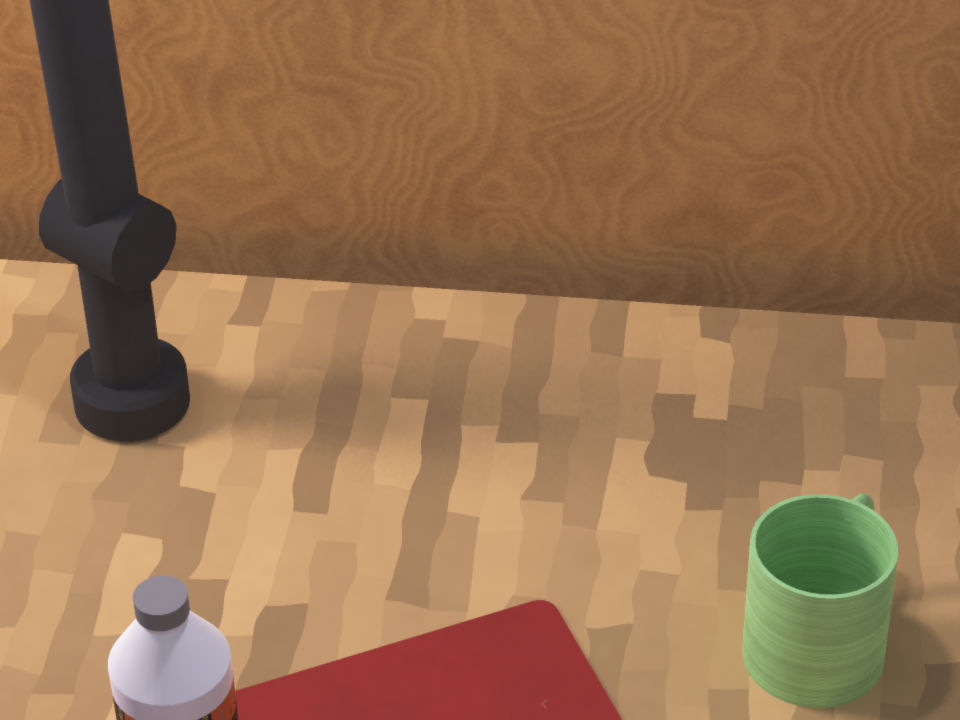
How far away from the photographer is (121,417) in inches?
67.84

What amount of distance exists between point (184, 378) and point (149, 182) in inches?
8.11

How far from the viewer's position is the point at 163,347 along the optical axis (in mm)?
1763

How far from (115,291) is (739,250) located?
0.467 meters

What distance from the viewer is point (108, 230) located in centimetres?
163.1

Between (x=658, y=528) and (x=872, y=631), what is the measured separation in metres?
0.196

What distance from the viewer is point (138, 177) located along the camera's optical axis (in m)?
1.884

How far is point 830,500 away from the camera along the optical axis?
1553 millimetres

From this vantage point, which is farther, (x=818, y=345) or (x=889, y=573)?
(x=818, y=345)

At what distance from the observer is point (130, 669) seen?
4.615 feet

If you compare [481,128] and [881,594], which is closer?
[881,594]

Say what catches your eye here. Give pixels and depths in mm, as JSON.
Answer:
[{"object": "bottle", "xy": [170, 660], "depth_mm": 1399}]

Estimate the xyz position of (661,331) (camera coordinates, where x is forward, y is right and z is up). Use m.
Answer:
(1.821, 0.129, 0.020)

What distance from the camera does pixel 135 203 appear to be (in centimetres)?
164.0

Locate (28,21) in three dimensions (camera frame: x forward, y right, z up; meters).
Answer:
(1.804, -0.319, 0.239)

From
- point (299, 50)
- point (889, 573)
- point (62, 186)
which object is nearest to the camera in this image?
point (889, 573)

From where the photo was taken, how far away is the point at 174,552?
5.451 feet

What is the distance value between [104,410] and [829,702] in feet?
1.724
